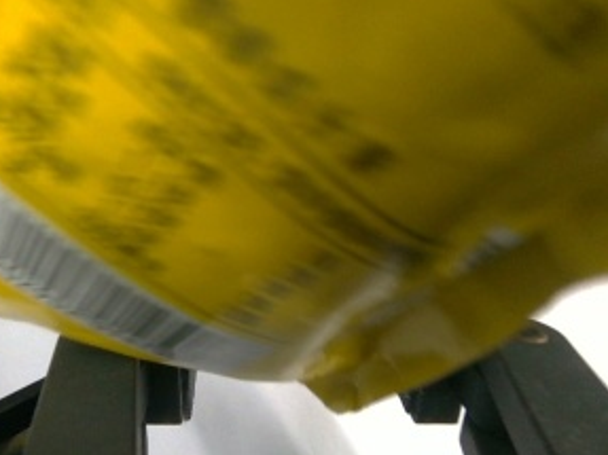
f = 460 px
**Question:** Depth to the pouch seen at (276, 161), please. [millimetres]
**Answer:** Somewhere near 39 mm.

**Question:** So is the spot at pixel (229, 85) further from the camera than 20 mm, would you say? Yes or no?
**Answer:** yes

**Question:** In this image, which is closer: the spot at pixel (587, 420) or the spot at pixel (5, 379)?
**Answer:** The spot at pixel (587, 420), by the look of it.

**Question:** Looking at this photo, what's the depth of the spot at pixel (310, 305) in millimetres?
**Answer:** Its depth is about 51 mm.

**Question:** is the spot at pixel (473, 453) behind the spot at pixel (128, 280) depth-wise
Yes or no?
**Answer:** yes

